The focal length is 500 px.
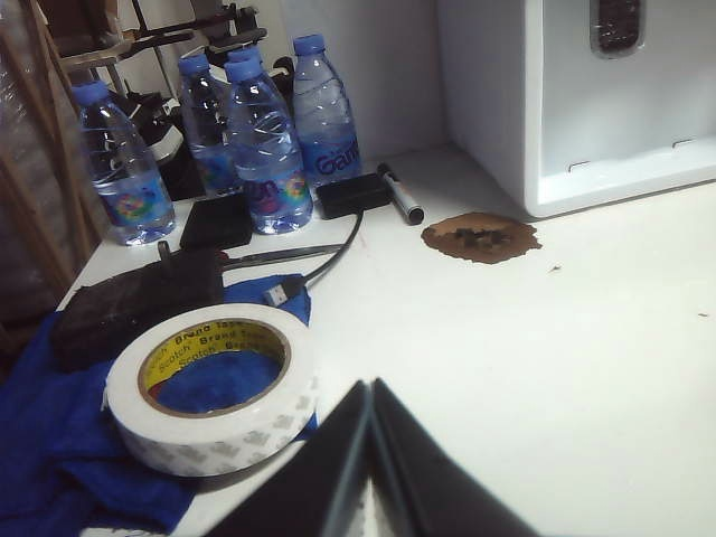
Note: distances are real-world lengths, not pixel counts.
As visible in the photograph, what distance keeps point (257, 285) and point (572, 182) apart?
294mm

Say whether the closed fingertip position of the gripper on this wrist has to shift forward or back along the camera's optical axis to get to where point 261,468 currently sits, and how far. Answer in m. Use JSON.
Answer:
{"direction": "forward", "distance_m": 0.168}

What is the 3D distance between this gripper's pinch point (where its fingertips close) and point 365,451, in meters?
0.012

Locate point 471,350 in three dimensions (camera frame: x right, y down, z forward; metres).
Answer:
(0.069, 0.052, 0.332)

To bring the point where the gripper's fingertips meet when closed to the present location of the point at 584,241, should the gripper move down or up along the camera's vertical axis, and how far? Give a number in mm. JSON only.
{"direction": "up", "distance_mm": 68}

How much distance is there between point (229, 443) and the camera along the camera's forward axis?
259mm

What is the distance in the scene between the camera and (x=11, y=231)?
5.124ft

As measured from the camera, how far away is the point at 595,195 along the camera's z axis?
445 mm

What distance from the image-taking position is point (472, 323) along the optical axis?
35.4 cm

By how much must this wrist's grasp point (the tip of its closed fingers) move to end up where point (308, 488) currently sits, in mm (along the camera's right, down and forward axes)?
(1, -7, -28)

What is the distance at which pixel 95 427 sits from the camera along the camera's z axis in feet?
0.936

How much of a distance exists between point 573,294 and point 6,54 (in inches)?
70.34

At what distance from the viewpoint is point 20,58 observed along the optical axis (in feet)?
5.041

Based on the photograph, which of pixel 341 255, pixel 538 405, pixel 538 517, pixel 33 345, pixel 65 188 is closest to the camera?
pixel 538 517

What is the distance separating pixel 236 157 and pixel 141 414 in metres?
0.295

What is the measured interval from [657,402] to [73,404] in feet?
1.105

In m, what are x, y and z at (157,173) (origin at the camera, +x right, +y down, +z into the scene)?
(-0.230, -0.107, 0.561)

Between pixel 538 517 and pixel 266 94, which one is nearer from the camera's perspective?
pixel 538 517

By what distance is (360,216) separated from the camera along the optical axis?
525mm

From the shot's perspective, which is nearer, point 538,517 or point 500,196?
point 538,517

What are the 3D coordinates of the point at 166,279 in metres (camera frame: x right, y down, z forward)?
(-0.148, 0.006, 0.377)

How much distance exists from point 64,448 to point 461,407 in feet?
0.724

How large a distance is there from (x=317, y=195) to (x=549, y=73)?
260 millimetres

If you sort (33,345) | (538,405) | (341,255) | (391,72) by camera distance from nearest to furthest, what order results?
(538,405)
(33,345)
(341,255)
(391,72)

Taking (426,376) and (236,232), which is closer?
(426,376)

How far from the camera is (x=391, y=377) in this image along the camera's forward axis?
1.065 ft

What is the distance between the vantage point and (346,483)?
95 mm
